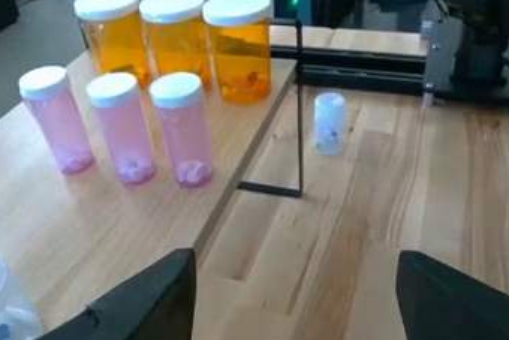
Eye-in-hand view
Question: Relative position in the image: is the pink bottle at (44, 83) right or left of the white cap at (237, 8)?
Answer: left

Question: In the camera frame, which vertical direction should the end effector take to avoid the white cap at (237, 8): down or up?
Answer: down

Question: Which vertical image direction gets the gripper lined up with the pink bottle?
Answer: up

